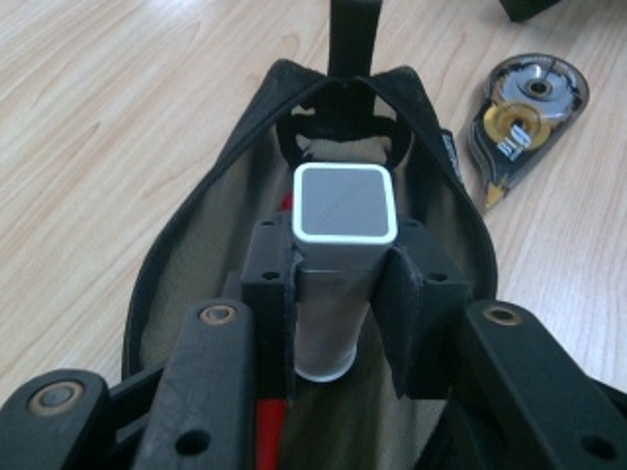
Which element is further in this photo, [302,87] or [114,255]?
[114,255]

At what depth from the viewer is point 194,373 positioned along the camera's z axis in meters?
0.060

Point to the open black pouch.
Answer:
[185, 255]

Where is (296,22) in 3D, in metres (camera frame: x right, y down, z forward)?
(-0.011, -0.137, 0.273)

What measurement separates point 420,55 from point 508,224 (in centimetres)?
11.9

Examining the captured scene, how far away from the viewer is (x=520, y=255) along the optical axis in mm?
193

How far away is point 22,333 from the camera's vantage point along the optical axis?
182 mm

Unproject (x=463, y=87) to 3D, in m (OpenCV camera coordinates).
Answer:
(0.084, -0.083, 0.242)

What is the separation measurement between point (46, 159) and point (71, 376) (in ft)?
0.693

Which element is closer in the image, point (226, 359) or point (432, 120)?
point (226, 359)

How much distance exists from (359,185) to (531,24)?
238 millimetres

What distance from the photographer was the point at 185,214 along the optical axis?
11.7 centimetres

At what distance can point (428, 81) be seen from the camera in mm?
245

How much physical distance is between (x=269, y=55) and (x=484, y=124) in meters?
0.133

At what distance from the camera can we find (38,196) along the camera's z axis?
0.709 feet

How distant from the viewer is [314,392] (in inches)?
6.60

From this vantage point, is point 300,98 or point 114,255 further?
point 114,255

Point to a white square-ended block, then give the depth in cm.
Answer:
(343, 210), 9.6 cm

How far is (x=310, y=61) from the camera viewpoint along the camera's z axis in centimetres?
25.6
